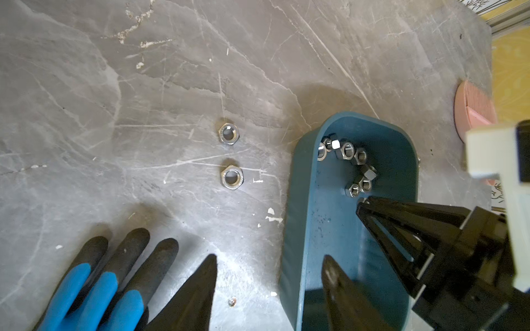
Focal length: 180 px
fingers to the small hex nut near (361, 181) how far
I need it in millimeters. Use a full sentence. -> The small hex nut near (361, 181) is located 226 millimeters from the end effector's fingertips.
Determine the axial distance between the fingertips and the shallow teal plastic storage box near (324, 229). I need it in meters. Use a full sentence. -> The gripper's remaining advance to be level with the shallow teal plastic storage box near (324, 229) is 0.126 meters.
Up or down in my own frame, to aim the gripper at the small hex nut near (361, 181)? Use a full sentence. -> To aim directly at the small hex nut near (361, 181), the end effector must shift, in its own frame, down.
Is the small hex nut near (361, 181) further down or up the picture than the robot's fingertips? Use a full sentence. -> In the picture, the small hex nut near (361, 181) appears further up.
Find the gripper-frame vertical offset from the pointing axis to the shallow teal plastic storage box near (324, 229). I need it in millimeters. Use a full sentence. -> The gripper's vertical error to the shallow teal plastic storage box near (324, 229), expressed in its own frame, is 107 millimeters down.
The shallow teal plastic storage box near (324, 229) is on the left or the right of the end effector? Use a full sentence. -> Relative to the gripper, the shallow teal plastic storage box near (324, 229) is on the right.
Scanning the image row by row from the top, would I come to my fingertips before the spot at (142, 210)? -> No.
